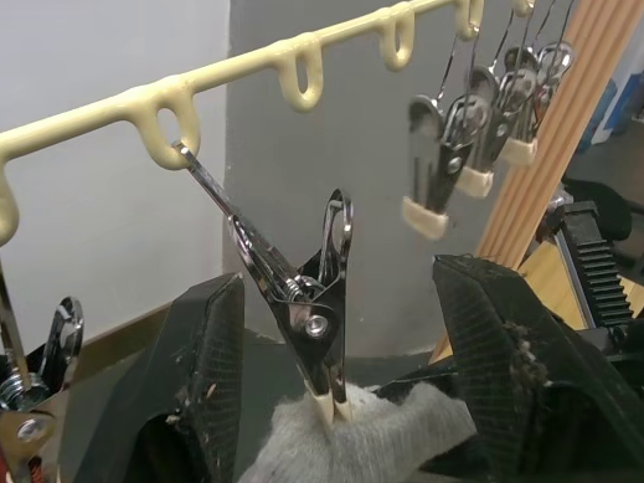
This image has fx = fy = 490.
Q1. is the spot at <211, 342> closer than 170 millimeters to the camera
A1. yes

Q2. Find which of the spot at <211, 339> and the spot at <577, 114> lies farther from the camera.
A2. The spot at <577, 114> lies farther out.

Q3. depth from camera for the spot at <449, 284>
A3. 102 millimeters, roughly.

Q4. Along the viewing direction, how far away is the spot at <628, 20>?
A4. Its depth is about 359 millimeters.

